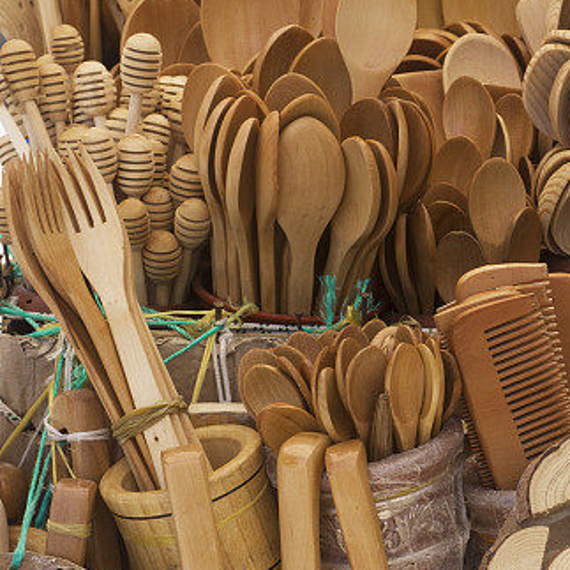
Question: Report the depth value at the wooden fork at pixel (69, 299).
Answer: About 80.1 centimetres

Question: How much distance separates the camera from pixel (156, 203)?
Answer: About 93.0 centimetres

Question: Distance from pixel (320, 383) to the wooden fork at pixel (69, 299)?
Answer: About 14.5 centimetres

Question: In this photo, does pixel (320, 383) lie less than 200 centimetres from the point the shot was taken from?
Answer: Yes

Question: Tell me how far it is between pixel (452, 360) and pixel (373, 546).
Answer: About 10.7 centimetres

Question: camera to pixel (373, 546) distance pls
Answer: About 79.3 centimetres

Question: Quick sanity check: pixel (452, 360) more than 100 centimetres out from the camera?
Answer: No

